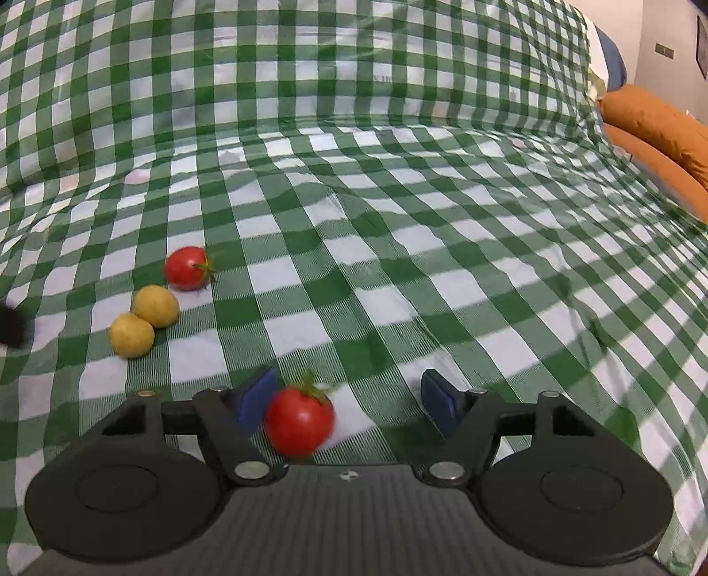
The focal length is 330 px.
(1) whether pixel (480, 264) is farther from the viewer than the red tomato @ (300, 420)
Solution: yes
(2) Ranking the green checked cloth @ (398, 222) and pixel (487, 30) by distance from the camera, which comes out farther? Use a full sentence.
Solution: Between the green checked cloth @ (398, 222) and pixel (487, 30), the object deeper in the scene is pixel (487, 30).
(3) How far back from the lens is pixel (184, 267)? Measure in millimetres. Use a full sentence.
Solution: In camera coordinates, pixel (184, 267) has a depth of 199 millimetres.
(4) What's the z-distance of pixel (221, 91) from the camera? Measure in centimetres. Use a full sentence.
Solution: Pixel (221, 91) sits 37.5 centimetres from the camera.
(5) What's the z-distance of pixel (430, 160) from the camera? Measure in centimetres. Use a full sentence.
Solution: Looking through the camera, pixel (430, 160) is about 39.1 centimetres away.
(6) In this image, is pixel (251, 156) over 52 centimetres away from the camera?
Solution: no
